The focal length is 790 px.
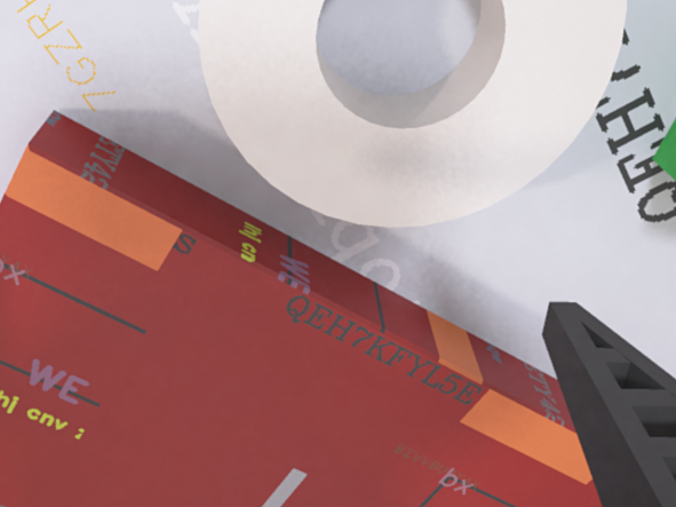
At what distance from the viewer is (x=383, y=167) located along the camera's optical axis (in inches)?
5.74

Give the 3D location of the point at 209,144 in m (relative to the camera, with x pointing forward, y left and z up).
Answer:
(0.161, 0.026, 0.022)

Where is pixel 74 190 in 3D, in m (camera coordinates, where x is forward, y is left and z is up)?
(0.143, 0.049, 0.012)

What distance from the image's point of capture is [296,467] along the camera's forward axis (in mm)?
179

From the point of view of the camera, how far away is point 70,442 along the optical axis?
0.565ft

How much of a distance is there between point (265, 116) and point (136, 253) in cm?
3.7

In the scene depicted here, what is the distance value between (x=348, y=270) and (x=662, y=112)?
72mm

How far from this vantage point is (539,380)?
0.189 m

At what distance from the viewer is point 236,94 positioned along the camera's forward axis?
137 millimetres

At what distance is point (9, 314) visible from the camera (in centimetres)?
15.5

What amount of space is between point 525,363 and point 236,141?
93 millimetres

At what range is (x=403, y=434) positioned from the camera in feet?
0.578

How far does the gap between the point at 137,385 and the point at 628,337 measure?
11.4 centimetres

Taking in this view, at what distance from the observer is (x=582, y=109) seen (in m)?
0.143

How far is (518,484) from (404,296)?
5.1cm

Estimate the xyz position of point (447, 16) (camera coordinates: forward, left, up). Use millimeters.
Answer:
(152, -21, 45)

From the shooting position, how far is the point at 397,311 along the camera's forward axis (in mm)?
173
